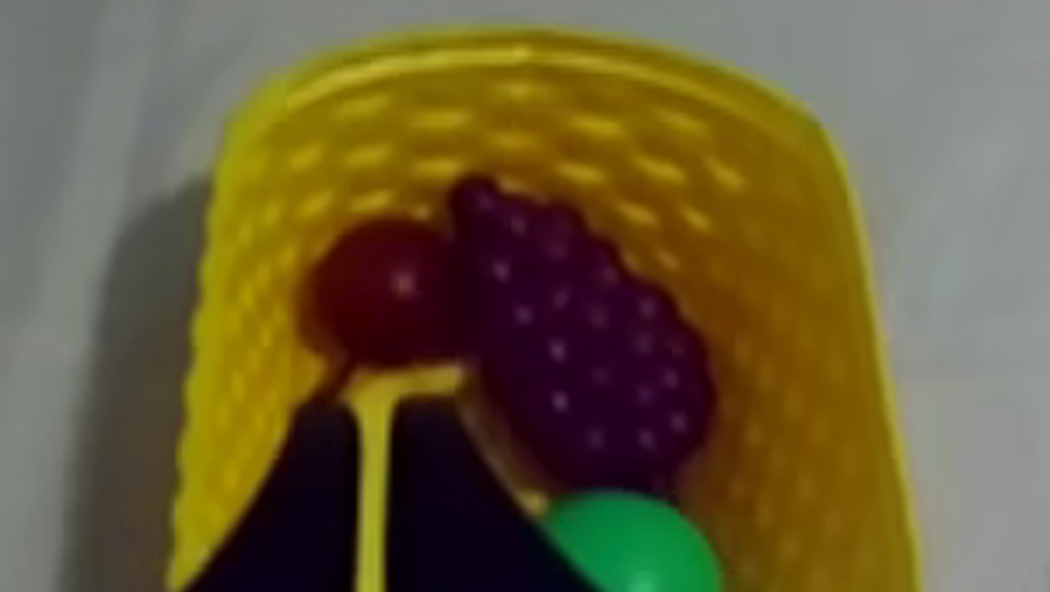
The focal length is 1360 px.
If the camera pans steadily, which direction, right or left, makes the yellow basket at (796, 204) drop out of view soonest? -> left
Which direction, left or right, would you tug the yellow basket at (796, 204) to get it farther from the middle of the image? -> right
